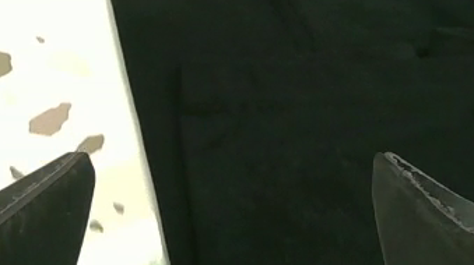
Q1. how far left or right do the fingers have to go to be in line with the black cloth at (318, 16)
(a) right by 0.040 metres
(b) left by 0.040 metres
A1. a

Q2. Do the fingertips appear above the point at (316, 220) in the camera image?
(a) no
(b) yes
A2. b

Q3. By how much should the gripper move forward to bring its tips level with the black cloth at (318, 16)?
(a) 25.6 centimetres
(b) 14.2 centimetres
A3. b

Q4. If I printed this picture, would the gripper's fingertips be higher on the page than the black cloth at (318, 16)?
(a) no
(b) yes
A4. a

